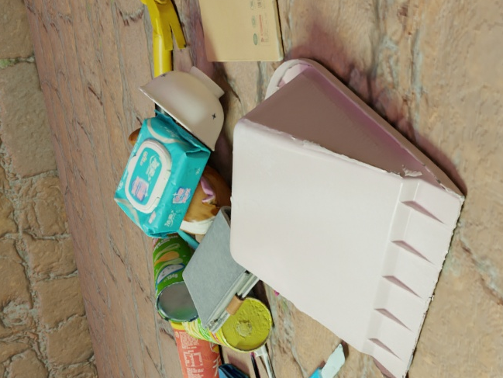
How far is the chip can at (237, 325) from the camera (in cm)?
99.9
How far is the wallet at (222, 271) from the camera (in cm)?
86.7
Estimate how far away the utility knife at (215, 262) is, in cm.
96.8
